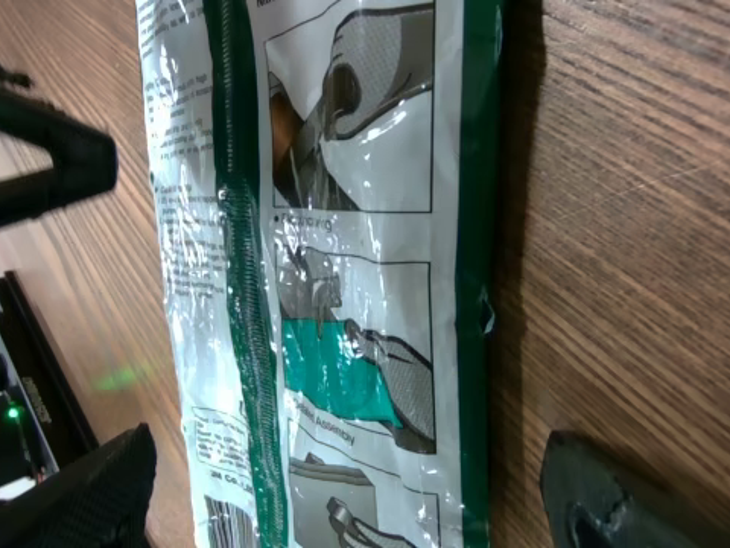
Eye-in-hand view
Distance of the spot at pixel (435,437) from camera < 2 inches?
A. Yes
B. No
B

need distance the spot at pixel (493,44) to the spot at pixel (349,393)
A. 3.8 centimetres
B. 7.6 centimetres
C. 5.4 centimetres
B

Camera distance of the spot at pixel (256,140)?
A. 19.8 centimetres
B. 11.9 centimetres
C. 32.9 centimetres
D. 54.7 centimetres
B

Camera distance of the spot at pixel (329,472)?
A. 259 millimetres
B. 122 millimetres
B

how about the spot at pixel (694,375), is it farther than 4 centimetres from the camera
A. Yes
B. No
A

